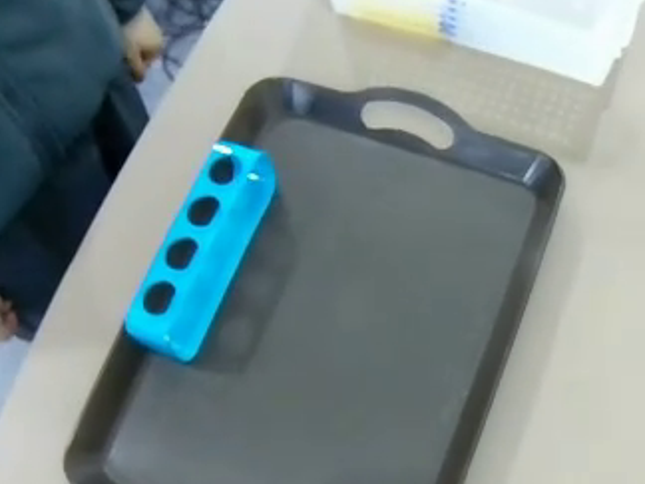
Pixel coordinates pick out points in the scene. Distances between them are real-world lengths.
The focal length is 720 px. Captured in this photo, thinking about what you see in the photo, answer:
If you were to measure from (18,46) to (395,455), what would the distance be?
1.561 ft

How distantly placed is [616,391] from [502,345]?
100 mm

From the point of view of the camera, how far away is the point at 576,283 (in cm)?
55.3

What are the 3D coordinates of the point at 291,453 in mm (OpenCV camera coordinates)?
(-24, 156, 522)

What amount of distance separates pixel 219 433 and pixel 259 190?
7.74 inches

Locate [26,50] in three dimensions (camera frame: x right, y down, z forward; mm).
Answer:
(-269, -178, 609)

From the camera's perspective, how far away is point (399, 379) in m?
0.534

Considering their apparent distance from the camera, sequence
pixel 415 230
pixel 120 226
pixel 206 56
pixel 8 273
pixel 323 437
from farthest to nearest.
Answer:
pixel 8 273, pixel 206 56, pixel 120 226, pixel 415 230, pixel 323 437

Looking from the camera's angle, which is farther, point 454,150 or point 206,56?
point 206,56

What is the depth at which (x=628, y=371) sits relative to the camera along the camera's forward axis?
517 millimetres

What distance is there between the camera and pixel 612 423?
0.503 m

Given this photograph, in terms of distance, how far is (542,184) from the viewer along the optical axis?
1.899 feet

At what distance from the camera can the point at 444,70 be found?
653 mm

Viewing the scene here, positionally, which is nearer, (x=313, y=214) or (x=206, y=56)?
(x=313, y=214)

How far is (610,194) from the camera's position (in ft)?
1.911

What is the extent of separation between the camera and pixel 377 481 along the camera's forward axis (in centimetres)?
50.5

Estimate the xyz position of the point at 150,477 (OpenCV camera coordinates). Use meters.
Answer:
(-0.135, 0.178, 0.528)

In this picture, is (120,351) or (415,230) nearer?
(120,351)

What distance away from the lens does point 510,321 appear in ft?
1.697

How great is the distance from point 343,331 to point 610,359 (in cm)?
21.0

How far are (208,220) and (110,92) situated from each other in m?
0.285

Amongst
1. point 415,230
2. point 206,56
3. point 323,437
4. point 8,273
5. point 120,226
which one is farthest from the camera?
point 8,273

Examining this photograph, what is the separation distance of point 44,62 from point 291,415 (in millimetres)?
394
